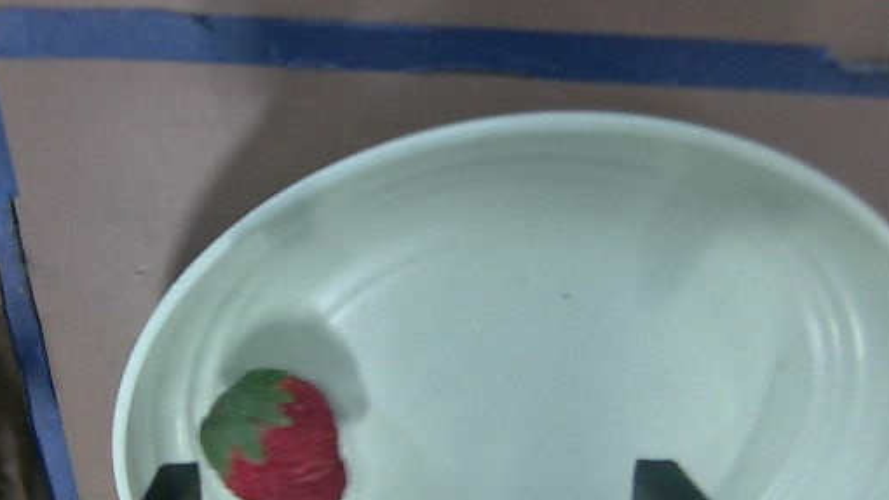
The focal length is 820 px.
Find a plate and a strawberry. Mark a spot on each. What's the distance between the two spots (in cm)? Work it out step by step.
Plate: pixel (527, 304), depth ≈ 18.9 cm
Strawberry: pixel (267, 434), depth ≈ 19.6 cm
Difference across the image ≈ 6.9 cm
Depth difference = 19.6 − 18.9 = 0.7 cm
Straight-line distance = √(difference across the image² + depth difference²) = √(6.9² + 0.7²) = 6.9 cm
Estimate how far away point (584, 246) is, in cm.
17.9
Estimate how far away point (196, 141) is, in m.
0.176
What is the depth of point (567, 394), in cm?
20.5
